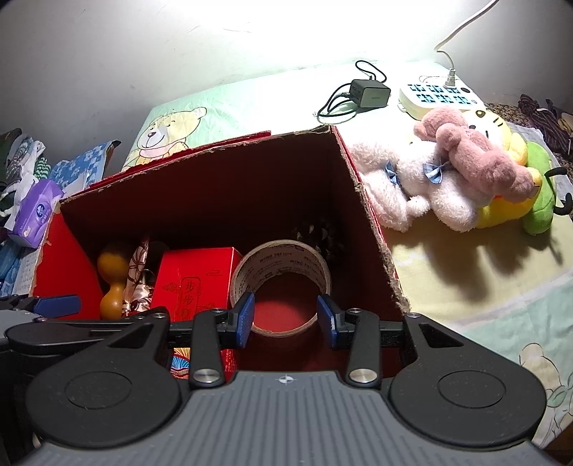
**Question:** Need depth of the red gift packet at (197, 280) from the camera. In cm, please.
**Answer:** 23

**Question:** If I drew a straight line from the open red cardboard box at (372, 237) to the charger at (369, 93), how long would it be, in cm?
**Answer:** 35

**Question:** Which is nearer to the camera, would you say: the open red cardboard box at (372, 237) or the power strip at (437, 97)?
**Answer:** open red cardboard box

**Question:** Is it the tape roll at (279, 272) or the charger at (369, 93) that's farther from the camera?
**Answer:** charger

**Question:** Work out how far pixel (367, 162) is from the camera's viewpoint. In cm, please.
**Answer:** 27

